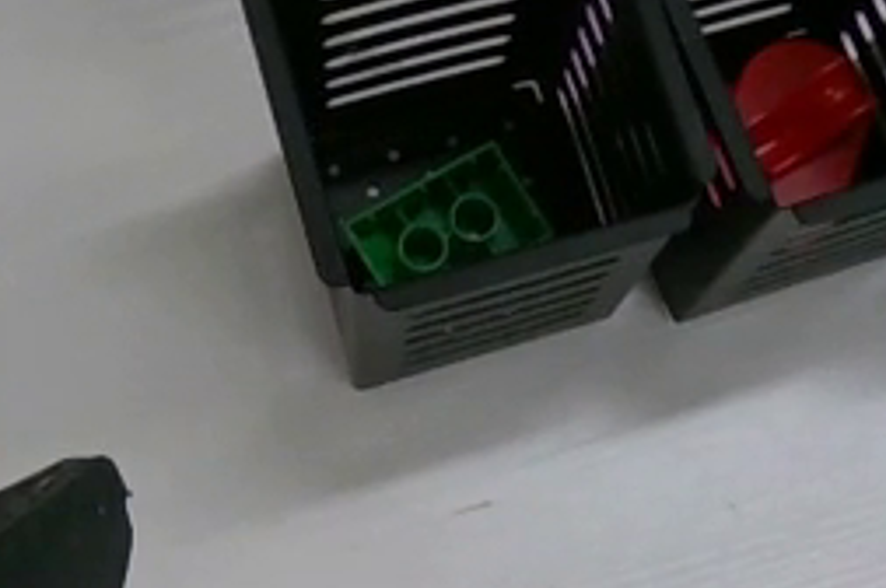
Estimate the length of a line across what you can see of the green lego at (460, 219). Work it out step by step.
Physical span ~ 4.8 cm
Edges: (368, 266), (527, 186)
Span in the image = sqrt((527 - 368)**2 + (266 - 186)**2) = 178 px
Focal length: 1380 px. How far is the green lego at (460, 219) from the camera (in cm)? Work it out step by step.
Distance from the camera = focal length * physical span / span in the image = 1380 * 4.8 / 178 = 37.2 cm
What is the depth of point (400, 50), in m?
0.348
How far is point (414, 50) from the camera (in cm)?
35.2
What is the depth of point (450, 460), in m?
0.375
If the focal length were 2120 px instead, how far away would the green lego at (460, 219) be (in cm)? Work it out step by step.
Distance from the camera = focal length * physical span / span in the image = 2120 * 4.8 / 178 = 57.2 cm
